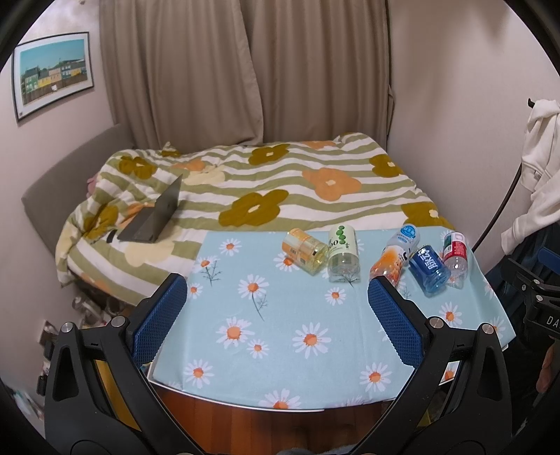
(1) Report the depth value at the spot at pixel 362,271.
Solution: 42.0 cm
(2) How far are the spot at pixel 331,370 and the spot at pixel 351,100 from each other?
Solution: 170.2 cm
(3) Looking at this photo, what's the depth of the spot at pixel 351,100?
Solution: 144.2 cm
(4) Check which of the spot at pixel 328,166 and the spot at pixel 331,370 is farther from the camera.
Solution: the spot at pixel 328,166
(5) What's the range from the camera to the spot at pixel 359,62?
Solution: 122.4 cm
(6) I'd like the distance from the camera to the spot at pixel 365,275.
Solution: 41.0 cm
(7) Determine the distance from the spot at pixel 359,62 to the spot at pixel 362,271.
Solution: 153.9 cm
